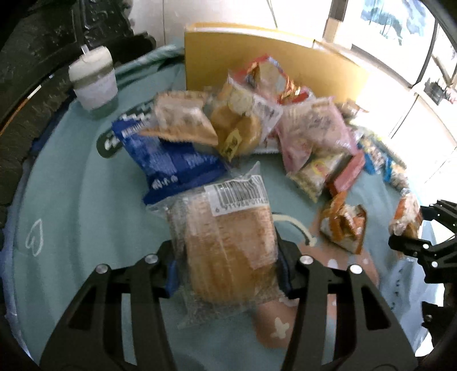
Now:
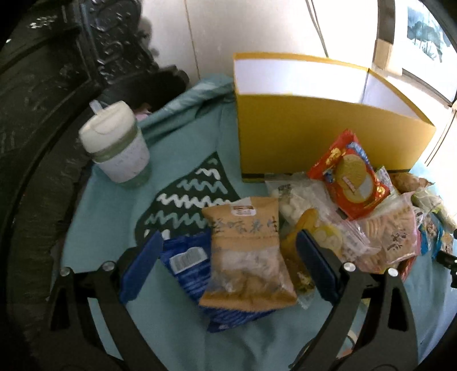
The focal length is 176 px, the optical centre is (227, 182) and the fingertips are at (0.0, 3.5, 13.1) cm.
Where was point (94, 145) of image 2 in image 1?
[80, 72]
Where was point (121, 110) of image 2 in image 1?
[103, 50]
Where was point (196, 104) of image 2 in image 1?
[159, 60]
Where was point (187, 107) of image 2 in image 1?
[152, 62]
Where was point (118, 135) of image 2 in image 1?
[99, 65]
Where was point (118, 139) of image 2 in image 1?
[98, 70]
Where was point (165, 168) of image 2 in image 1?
[128, 101]
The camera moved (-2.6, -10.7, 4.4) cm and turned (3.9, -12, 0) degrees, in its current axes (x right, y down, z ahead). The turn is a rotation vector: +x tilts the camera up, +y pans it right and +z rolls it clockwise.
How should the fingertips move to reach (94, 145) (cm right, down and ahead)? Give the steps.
Match in image 1: (80, 72)
Lens distortion: too large to triangulate
Estimated depth ≈ 15.8 cm
Right of the camera ≈ -15.5 cm
Down from the camera ≈ -4.4 cm
Offset = (right, down, depth) - fingertips = (-15.5, -4.4, 15.8) - (0.0, 3.5, 13.1) = (-15.5, -7.9, 2.7) cm
Between the fingers? no
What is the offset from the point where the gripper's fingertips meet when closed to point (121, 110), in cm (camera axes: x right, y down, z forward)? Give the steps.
Match in image 1: (103, 50)
Lens distortion: too large to triangulate
Estimated depth ≈ 16.9 cm
Right of the camera ≈ -12.7 cm
Down from the camera ≈ -8.6 cm
Offset = (right, down, depth) - fingertips = (-12.7, -8.6, 16.9) - (0.0, 3.5, 13.1) = (-12.7, -12.1, 3.8) cm
Between the fingers? no
